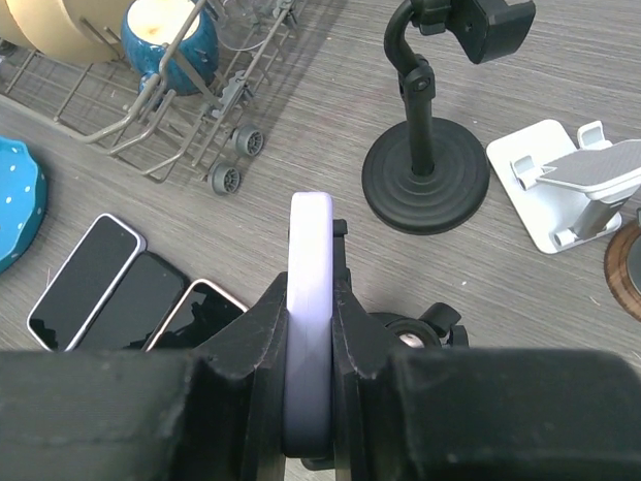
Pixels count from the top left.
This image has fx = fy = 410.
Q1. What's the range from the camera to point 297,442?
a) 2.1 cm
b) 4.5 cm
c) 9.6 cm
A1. c

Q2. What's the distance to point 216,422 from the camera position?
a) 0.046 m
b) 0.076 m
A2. a

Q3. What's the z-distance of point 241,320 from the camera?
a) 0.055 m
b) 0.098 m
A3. b

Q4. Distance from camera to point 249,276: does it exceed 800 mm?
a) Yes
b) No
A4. b

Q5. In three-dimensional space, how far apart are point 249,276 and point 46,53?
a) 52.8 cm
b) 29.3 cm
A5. b

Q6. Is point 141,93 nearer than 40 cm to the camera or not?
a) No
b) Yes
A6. b

